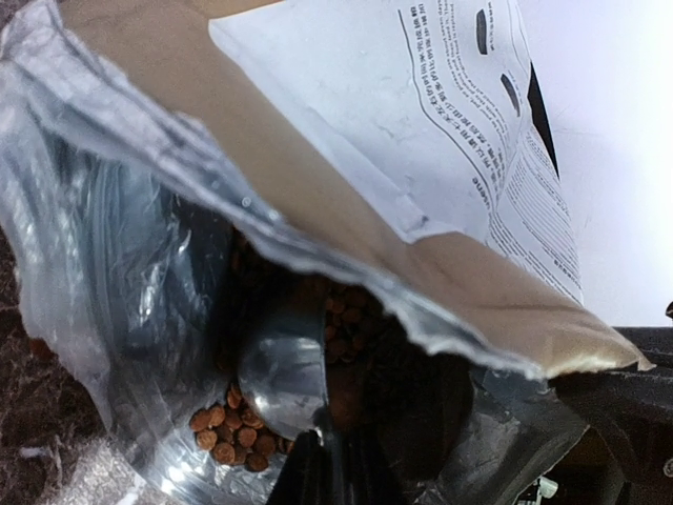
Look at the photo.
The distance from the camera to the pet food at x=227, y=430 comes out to 12.4 cm.
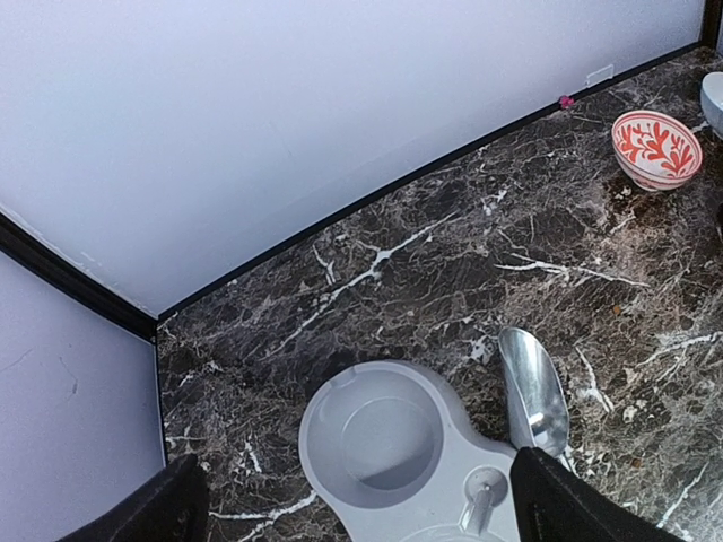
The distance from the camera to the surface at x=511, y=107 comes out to 49.3 cm.
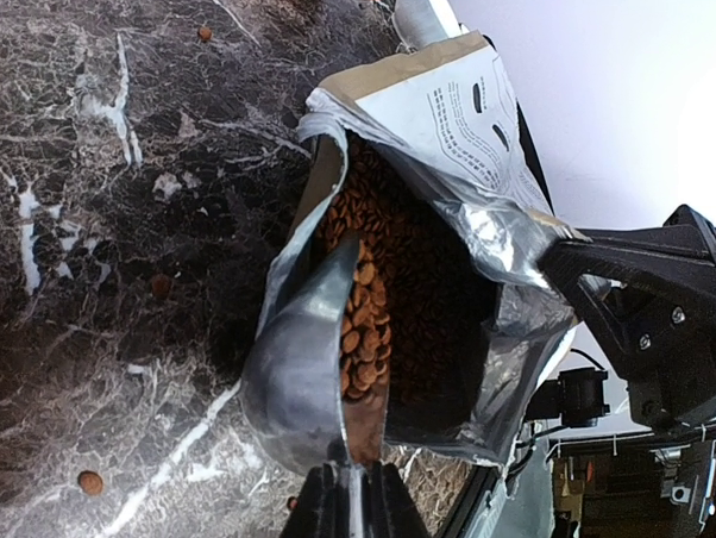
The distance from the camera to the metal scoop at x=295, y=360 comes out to 10.1 cm.
